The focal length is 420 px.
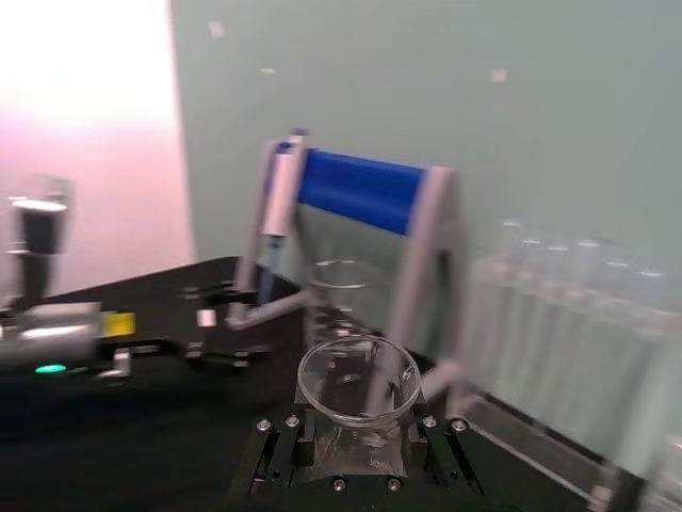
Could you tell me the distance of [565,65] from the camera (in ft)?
1.226

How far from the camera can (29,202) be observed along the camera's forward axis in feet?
0.845

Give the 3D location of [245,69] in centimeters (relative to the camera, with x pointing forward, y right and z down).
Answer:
(76.1, -16.9, -34.0)

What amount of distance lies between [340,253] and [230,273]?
25.9cm

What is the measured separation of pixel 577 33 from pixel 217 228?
0.821 m

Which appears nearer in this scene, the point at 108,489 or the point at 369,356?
the point at 369,356

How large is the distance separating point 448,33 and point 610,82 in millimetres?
177

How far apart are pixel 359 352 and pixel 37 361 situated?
1.021 feet

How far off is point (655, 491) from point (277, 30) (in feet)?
2.464

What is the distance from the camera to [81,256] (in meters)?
0.978

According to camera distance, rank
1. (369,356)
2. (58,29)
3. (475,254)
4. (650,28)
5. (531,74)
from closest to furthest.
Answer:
(369,356)
(650,28)
(531,74)
(475,254)
(58,29)

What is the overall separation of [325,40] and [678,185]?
1.523 ft

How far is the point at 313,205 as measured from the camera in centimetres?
52.1

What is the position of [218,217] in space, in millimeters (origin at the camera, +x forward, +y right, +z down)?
(984, -280, -92)

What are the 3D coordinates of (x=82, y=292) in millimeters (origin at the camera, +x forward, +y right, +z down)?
(737, -453, 64)

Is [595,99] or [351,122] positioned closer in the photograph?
[595,99]

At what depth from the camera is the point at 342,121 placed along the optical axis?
0.605 meters

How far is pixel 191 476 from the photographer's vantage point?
383 mm

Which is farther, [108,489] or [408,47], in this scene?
[408,47]

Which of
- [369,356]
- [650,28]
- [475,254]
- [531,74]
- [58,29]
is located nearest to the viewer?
[369,356]

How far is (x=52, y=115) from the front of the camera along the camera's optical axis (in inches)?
33.68

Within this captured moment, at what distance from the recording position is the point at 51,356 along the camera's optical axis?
1.126 ft

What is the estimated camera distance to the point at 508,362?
1.572ft
